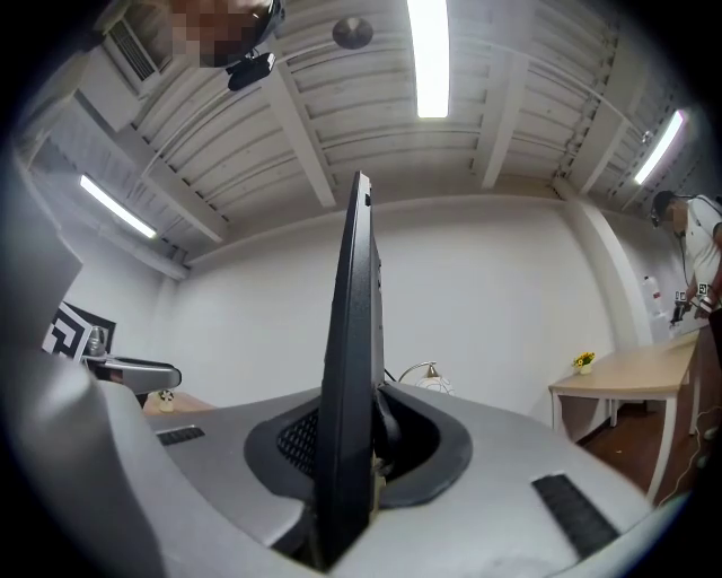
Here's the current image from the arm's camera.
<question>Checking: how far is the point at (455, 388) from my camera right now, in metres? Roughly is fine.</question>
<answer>approximately 1.01 m</answer>
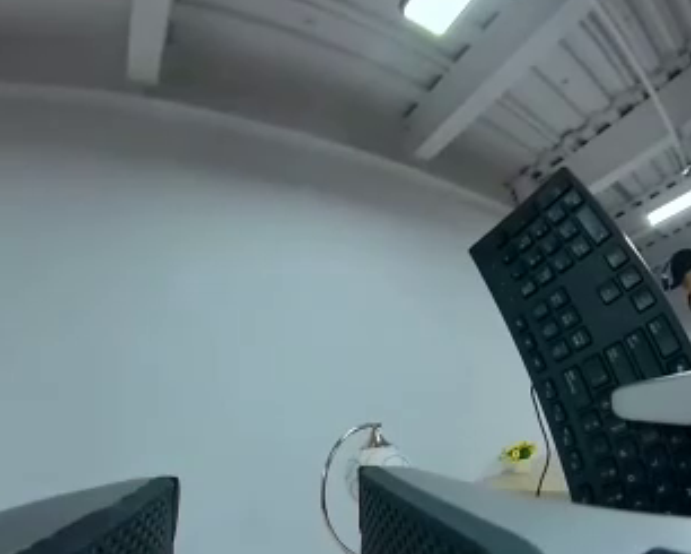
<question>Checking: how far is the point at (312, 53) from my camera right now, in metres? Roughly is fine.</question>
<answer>approximately 1.77 m</answer>
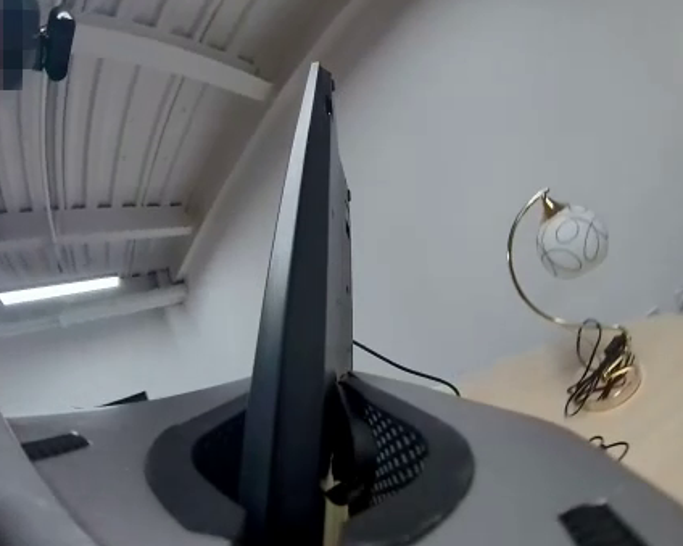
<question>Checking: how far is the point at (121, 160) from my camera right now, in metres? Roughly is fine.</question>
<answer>approximately 1.38 m</answer>
